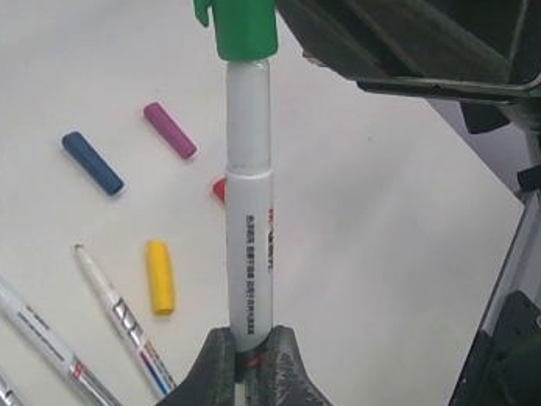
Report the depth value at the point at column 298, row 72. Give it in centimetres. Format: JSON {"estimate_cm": 53}
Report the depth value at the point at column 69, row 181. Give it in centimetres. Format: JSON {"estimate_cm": 34}
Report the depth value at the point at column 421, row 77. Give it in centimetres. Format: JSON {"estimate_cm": 15}
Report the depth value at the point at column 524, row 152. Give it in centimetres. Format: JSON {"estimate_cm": 66}
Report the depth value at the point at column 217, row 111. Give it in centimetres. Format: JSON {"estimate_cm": 45}
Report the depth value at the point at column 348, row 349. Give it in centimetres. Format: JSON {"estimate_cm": 39}
